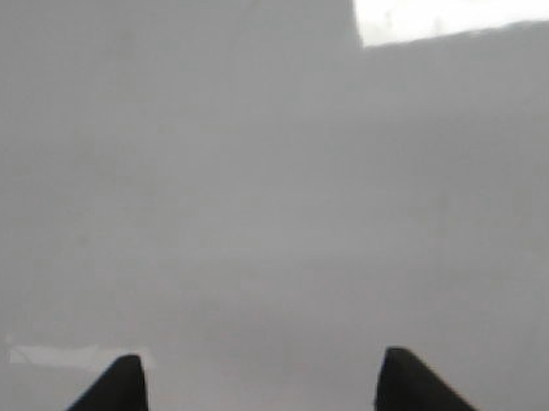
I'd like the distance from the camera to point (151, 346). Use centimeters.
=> Estimated at 25.9cm.
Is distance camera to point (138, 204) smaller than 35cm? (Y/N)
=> Y
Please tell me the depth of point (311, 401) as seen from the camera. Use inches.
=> Maybe 9.4in.
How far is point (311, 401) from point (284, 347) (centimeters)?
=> My estimate is 2.2cm.
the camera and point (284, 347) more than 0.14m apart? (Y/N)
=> Y
